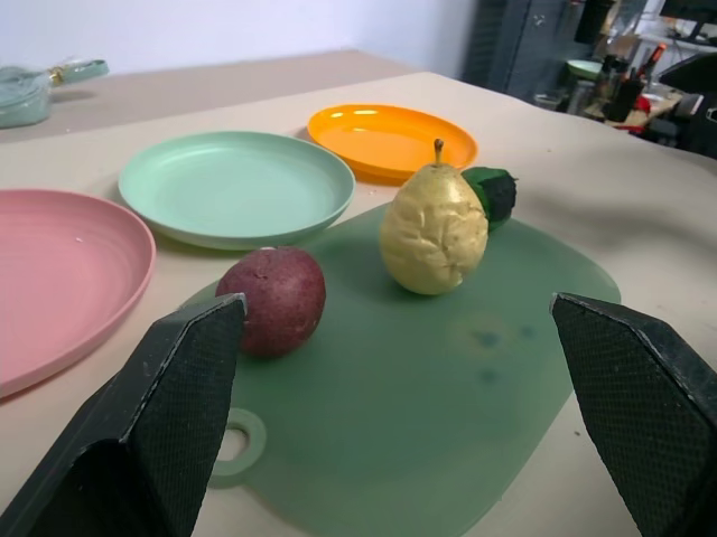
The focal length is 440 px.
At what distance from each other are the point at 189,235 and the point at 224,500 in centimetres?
18.0

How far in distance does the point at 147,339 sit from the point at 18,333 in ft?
0.75

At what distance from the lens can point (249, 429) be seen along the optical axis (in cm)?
21.0

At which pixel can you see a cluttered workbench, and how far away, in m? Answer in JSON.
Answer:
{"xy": [627, 77], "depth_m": 1.320}

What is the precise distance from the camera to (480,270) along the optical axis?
1.103ft

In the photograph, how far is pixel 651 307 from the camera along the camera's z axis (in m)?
0.33

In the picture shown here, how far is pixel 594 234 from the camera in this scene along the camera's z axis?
1.344ft

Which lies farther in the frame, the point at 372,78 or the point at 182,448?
the point at 372,78

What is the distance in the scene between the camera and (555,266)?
1.160 feet

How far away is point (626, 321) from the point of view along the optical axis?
7.5 centimetres

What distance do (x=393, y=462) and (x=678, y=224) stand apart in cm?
42.2

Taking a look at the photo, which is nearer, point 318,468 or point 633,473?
point 633,473

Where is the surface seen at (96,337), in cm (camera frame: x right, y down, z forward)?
(-13.8, 3.6, 23.1)

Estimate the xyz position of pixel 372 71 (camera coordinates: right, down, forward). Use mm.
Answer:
(27, -380, 838)

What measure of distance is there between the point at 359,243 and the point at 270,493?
0.664ft

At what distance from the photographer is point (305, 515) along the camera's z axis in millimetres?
183

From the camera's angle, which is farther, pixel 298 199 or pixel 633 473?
pixel 298 199

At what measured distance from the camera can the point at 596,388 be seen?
8.4 cm
